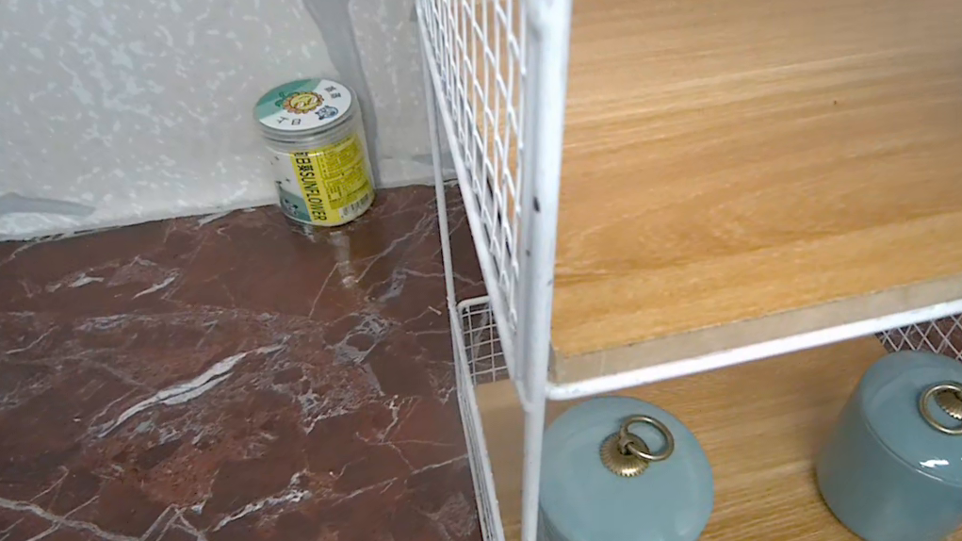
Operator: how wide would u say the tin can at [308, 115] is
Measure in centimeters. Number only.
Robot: 7.3
